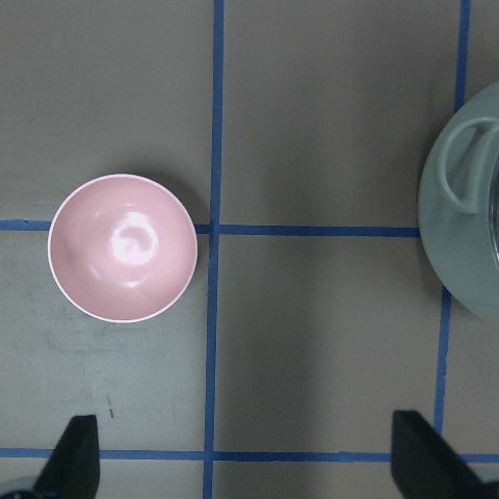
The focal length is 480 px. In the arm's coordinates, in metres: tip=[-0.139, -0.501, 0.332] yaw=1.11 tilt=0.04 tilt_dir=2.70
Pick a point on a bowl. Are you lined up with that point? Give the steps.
Bowl: pixel (123, 246)
Where the gripper would land: (216, 285)
Gap right in the picture ≈ -0.092 m
Gap up in the picture ≈ 0.041 m
Picture right, in the arm's axes = (cos(yaw), sin(yaw)) = (cos(1.11), sin(1.11)) = (0.445, 0.896)
Picture up, in the arm's axes = (-sin(yaw), cos(yaw)) = (-0.896, 0.445)
Move = gap right · picture right + gap up · picture up = -0.092 · (0.445, 0.896) + 0.041 · (-0.896, 0.445) = (-0.078, -0.064) m
New position = tip + move = (-0.139, -0.501) + (-0.078, -0.064) = (-0.217, -0.565) m
Length of the move = √((-0.078)² + (-0.064)²) = 0.101 m
Lined up (within 0.02 m)? 0.101 ≥ 0.02, so no
